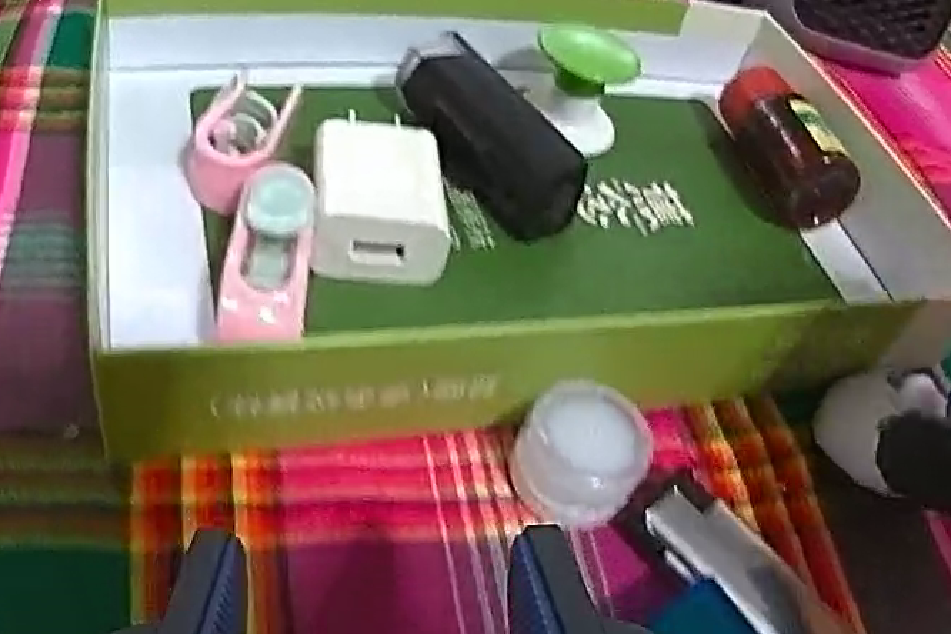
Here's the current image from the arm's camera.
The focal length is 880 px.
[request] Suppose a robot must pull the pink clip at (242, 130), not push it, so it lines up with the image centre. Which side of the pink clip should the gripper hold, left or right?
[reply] right
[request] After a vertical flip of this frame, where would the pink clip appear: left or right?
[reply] left
